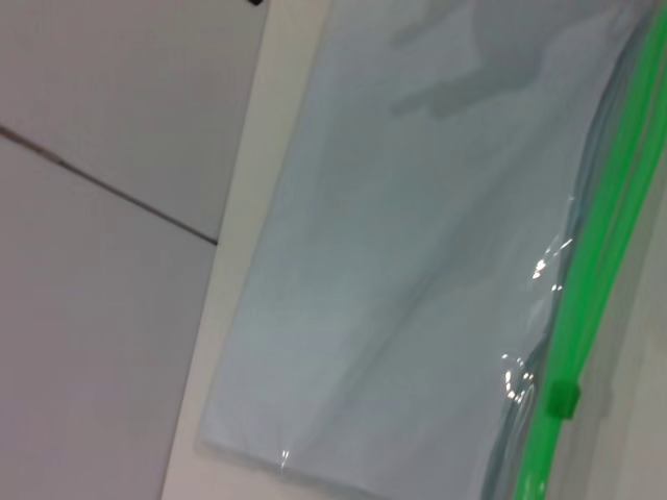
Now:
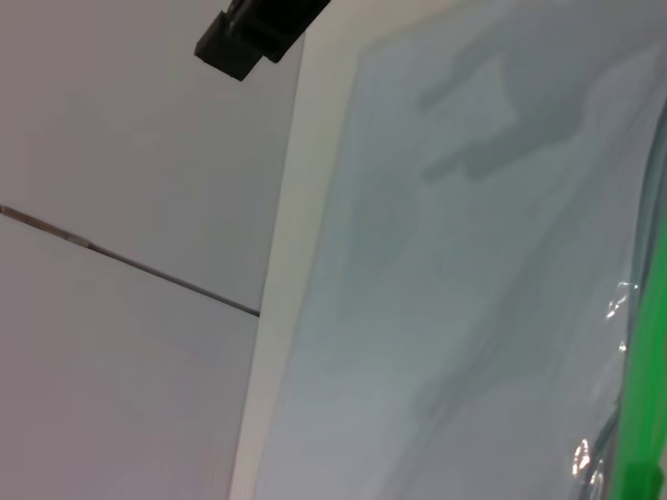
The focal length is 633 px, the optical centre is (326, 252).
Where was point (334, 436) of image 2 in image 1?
[289, 356]
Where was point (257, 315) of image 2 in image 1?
[215, 243]
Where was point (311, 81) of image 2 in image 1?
[277, 13]
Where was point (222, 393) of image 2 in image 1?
[181, 314]
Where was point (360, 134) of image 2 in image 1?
[325, 71]
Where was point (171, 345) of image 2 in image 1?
[134, 265]
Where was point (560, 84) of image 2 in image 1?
[521, 38]
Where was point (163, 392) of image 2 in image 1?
[125, 310]
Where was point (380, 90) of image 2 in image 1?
[348, 28]
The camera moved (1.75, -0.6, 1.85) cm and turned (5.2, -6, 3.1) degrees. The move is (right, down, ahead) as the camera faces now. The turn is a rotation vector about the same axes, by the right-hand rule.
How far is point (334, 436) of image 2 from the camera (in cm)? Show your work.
In image 1: (289, 356)
Lens distortion: small
With the camera's turn undone = (289, 356) rotated by (-5.2, 6, -3.1) degrees = (363, 416)
Shift in x = 363 - 334 = 29 px
Pixels from centre = 363 - 326 = 37 px
Depth = (focal length * move right - pixels from centre * move ahead) / shift = (633 * 1.75 - 37 * 1.85) / 29 = (1107.75 - 68.45) / 29 = 1039.3 / 29 = 35.8 cm
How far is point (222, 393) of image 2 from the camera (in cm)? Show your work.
In image 1: (181, 314)
Lens distortion: small
With the camera's turn undone = (181, 314) rotated by (-5.2, 6, -3.1) degrees = (253, 377)
Shift in x = 253 - 222 = 31 px
Pixels from centre = 253 - 326 = -73 px
Depth = (focal length * move right - pixels from centre * move ahead) / shift = (633 * 1.75 - (-73) * 1.85) / 31 = (1107.75 - (-135.05)) / 31 = 1242.8 / 31 = 40.1 cm
